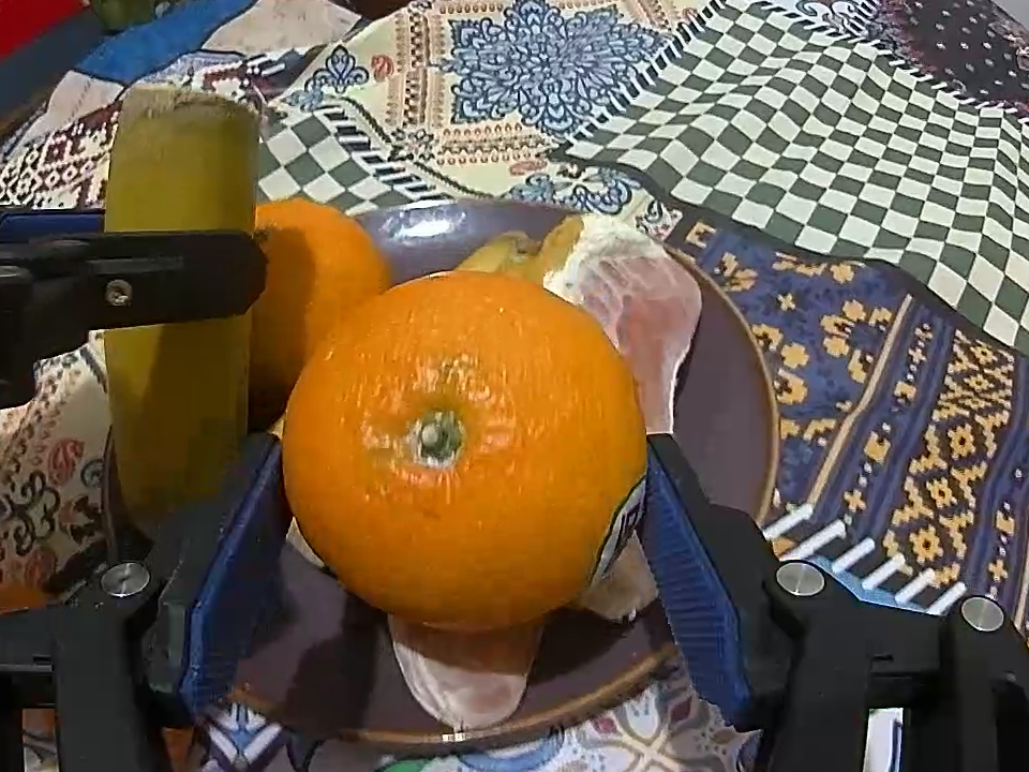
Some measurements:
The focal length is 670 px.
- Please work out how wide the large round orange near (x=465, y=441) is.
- About 0.057 metres
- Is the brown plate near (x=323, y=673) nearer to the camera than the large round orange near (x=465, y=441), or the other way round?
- The large round orange
